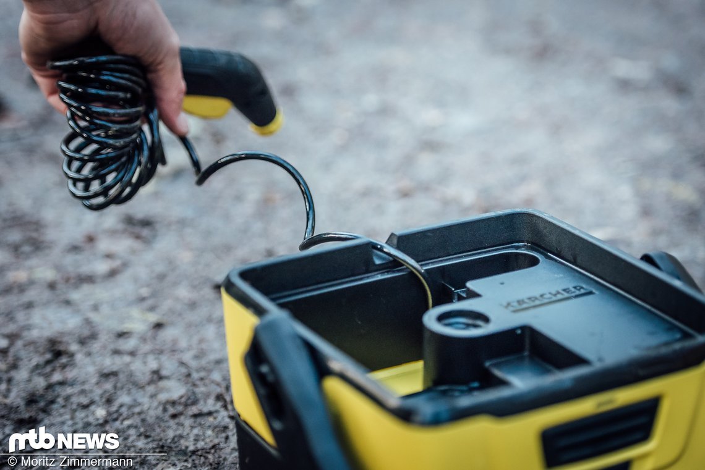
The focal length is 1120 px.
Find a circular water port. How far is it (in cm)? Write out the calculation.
Location: (463, 319)
Edges: (437, 318), (488, 320)
Span in the image = √((488 − 437)² + (320 − 318)²) = 51 px
True span ≈ 3.6 cm
Distance from the camera = focal length × true span / span in the image = 1120 × 3.6 / 51 = 79.1 cm
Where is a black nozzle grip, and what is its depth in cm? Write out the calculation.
Location: (228, 81)
Edges: (180, 52), (276, 110)
Span in the image = √((276 − 180)² + (110 − 52)²) = 112 px
True span ≈ 10.7 cm
Distance from the camera = focal length × true span / span in the image = 1120 × 10.7 / 112 = 107.0 cm
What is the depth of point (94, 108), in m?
0.943
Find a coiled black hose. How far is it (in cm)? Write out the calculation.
Location: (139, 151)
Edges: (49, 66), (429, 280)
Span in the image = √((429 − 49)² + (280 − 66)²) = 436 px
True span ≈ 37.8 cm
Distance from the camera = focal length × true span / span in the image = 1120 × 37.8 / 436 = 97.1 cm
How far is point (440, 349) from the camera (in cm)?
76.1
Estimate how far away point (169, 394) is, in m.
1.057
